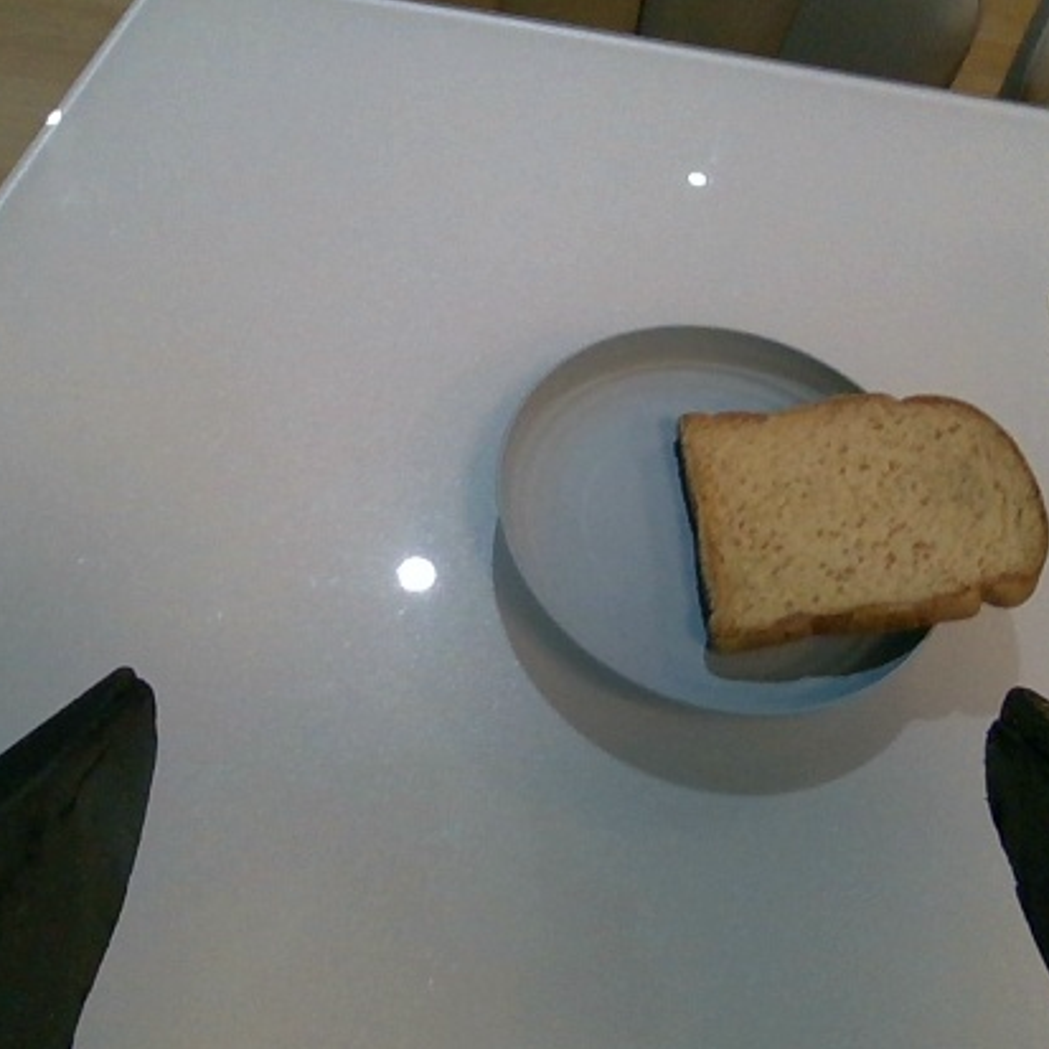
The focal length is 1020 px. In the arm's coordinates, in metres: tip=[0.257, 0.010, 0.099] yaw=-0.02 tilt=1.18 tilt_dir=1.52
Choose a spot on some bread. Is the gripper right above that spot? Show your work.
Bread: at (859, 516)
Going straight down, the gripper lands: below the picture
Error right in the picture ~ 0.175 m
Error up in the picture ~ 0.212 m
Picture right, in the arm's axes = (cos(yaw), sin(yaw)) = (cos(-0.02), sin(-0.02)) = (1.000, -0.020)
Picture up, in the arm's axes = (-sin(yaw), cos(yaw)) = (0.020, 1.000)
Move = error right * picture right + error up * picture up = 0.175 * (1.000, -0.020) + 0.212 * (0.020, 1.000) = (0.179, 0.208) m
New position = tip + move = (0.257, 0.010) + (0.179, 0.208) = (0.436, 0.218) m
Length of the move = sqrt(0.179**2 + 0.208**2) = 0.274 m
Lined up (within 0.02 m)? 0.274 >= 0.02, so no
